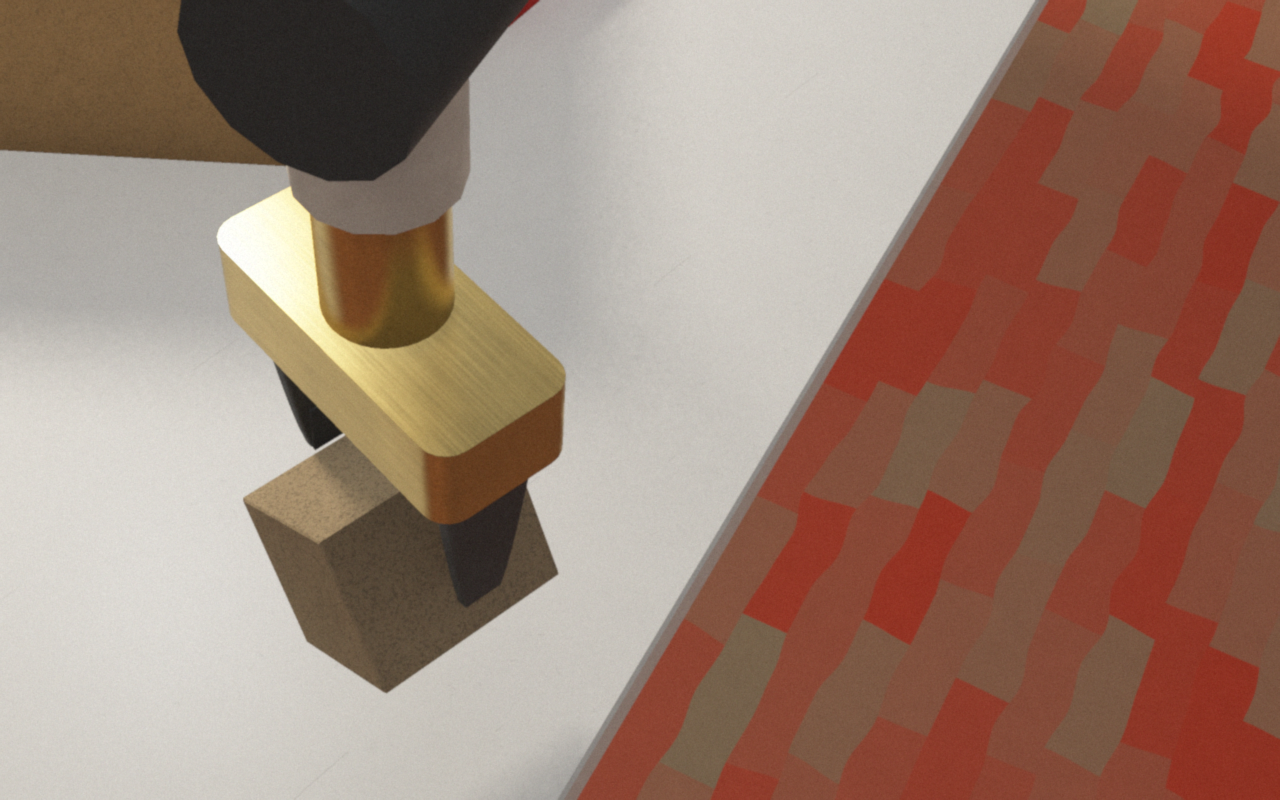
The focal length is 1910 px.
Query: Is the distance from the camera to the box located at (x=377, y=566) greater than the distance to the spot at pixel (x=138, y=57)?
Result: no
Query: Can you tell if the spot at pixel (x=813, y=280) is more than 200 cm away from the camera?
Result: no
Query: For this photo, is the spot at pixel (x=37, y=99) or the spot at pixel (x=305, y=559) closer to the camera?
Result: the spot at pixel (x=305, y=559)
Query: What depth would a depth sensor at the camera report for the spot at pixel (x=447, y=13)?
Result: 51.8 cm
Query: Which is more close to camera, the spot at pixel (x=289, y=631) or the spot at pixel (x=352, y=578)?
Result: the spot at pixel (x=352, y=578)
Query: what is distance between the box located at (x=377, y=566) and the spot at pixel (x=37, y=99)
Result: 41.5 cm
